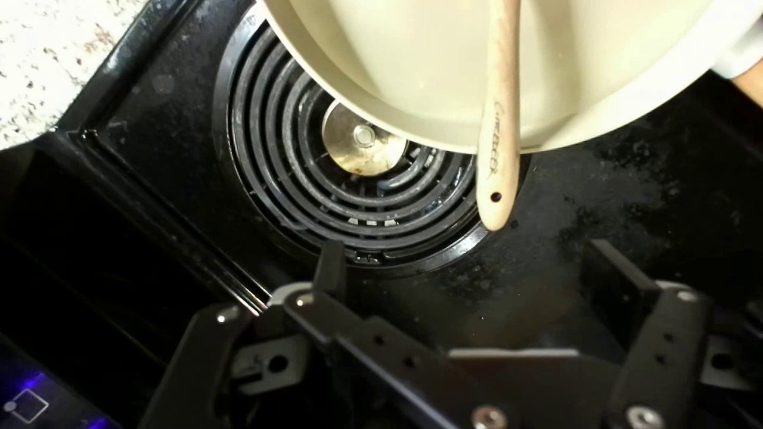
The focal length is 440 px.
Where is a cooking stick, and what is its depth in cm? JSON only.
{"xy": [499, 128], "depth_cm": 22.8}
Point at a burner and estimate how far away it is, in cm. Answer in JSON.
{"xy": [346, 183], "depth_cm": 32.5}
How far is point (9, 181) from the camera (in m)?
0.29
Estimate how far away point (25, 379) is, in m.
0.21
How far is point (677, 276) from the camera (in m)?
0.34
